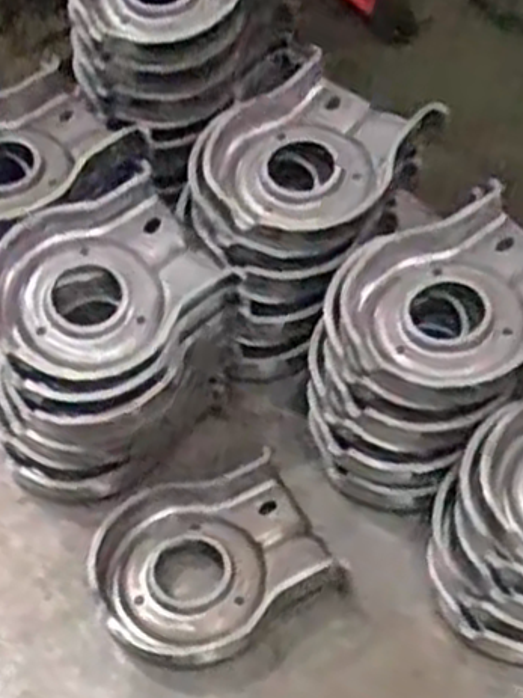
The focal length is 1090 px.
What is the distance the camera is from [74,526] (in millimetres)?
608

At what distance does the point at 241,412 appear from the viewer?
66.5cm

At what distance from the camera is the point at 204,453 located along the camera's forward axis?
2.146ft

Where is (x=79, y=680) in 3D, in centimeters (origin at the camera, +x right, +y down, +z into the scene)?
(-9.4, 17.1, 54.6)

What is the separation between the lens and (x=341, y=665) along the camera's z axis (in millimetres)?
550

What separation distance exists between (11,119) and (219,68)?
0.128 m

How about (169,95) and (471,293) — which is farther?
(169,95)

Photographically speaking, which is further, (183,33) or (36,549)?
(183,33)

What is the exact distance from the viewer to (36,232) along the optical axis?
61.0 cm

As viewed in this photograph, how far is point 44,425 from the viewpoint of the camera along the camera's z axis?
573 millimetres

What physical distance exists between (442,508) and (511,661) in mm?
85

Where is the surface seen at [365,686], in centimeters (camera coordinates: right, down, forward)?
(5.3, 17.2, 54.3)

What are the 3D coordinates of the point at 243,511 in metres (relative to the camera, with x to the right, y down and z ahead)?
(-0.010, 0.090, 0.601)

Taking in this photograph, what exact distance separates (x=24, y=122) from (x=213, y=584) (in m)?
0.295

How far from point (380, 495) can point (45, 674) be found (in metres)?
0.206

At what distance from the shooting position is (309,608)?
567 millimetres

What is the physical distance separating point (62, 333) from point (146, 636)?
0.547ft

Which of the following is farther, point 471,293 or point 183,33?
point 183,33

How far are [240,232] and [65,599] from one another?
221mm

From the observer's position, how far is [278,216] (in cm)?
62.4

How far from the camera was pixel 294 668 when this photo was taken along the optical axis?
54.7 centimetres
